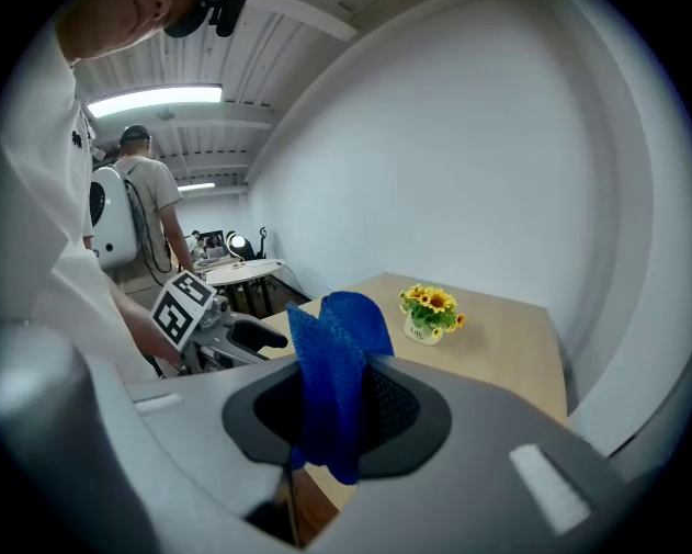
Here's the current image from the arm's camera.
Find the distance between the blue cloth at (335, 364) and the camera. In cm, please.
8

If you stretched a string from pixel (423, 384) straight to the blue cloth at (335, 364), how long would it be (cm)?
5

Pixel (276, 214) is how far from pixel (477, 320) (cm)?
276

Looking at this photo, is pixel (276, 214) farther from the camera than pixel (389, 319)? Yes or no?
Yes.

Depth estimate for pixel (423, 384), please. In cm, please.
6

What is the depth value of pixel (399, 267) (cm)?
111

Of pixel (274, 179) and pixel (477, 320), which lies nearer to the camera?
pixel (477, 320)

